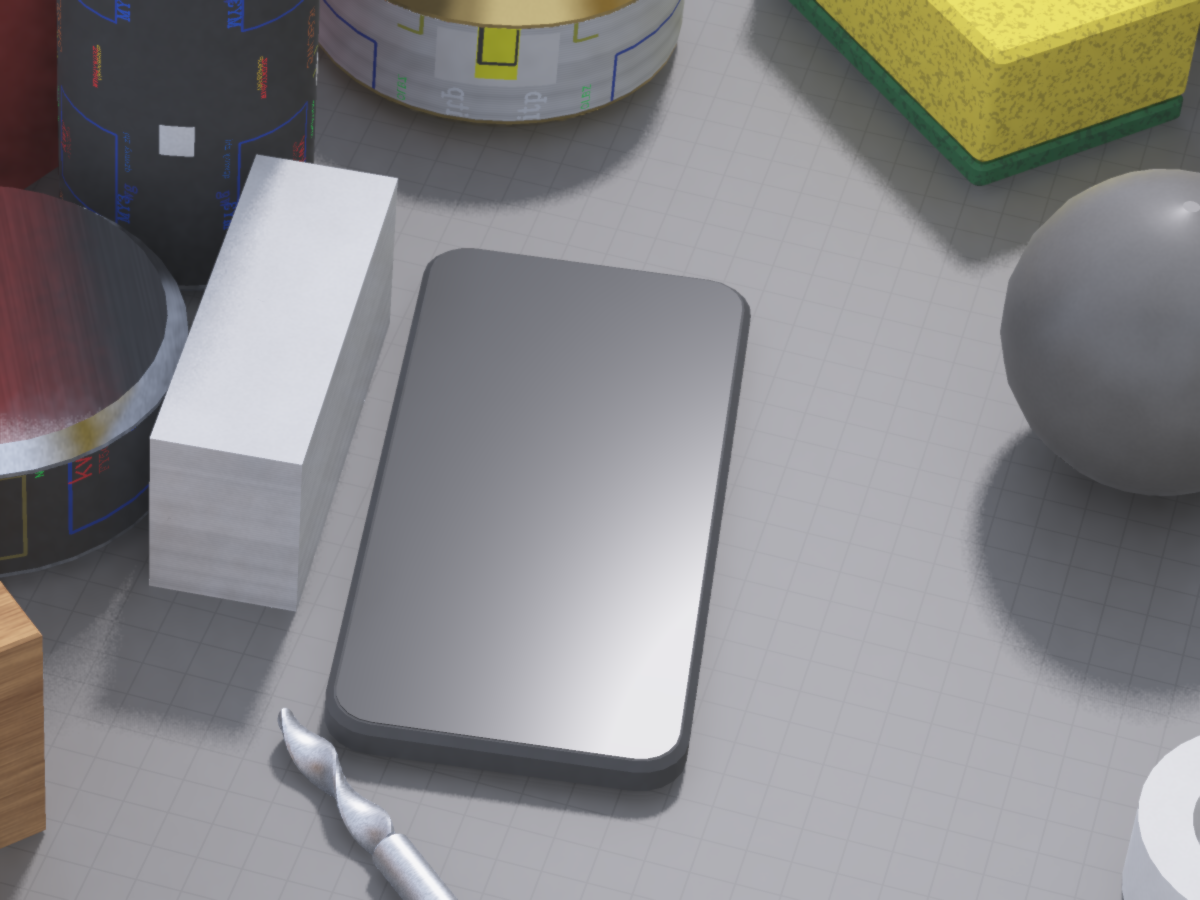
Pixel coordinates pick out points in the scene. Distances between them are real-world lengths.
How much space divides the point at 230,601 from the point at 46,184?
131mm

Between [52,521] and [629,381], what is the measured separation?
0.412 ft

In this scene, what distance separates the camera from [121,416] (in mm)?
825

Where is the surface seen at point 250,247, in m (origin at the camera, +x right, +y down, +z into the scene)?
(-0.069, -0.040, 0.855)

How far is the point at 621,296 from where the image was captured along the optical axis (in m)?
0.900

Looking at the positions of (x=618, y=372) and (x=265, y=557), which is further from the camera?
(x=618, y=372)

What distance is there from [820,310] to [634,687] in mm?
128

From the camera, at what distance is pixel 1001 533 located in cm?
86.8

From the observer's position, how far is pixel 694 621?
2.727 feet

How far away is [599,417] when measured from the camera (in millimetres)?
872

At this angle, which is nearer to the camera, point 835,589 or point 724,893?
point 724,893

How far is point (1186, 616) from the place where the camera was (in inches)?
33.63

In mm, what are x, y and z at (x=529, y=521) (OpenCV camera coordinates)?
(-14, 14, 848)

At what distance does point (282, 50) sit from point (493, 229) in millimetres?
79

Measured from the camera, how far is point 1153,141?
3.164 feet

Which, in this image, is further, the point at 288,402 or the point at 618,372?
the point at 618,372

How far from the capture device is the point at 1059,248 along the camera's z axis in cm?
85.0
